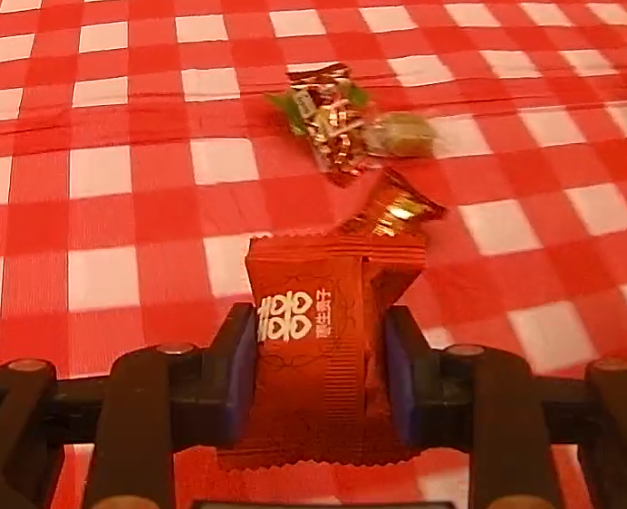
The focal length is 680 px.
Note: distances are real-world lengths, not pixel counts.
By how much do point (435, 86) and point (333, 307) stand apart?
8.86 inches

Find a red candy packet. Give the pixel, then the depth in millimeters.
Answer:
[320, 326], 142 millimeters

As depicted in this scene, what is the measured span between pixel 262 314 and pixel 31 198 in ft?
0.57

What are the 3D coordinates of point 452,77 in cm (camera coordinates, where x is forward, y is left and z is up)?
(34.6, -7.4, 9.3)

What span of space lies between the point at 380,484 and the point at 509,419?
141mm

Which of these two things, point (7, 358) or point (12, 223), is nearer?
point (7, 358)

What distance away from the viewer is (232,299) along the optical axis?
0.832 feet

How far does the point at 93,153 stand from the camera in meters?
0.29

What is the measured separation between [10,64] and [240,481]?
0.25 meters

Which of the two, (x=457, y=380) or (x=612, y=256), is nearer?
(x=457, y=380)

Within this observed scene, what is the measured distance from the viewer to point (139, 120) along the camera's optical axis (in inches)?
12.05

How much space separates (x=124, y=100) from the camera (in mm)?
315

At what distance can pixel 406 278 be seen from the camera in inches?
6.15

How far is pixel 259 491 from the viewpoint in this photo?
209 mm

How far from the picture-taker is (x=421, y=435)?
102mm

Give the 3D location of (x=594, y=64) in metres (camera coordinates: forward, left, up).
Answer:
(0.368, -0.169, 0.109)

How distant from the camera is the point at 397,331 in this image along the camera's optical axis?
0.13 m

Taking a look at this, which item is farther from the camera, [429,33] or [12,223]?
[429,33]
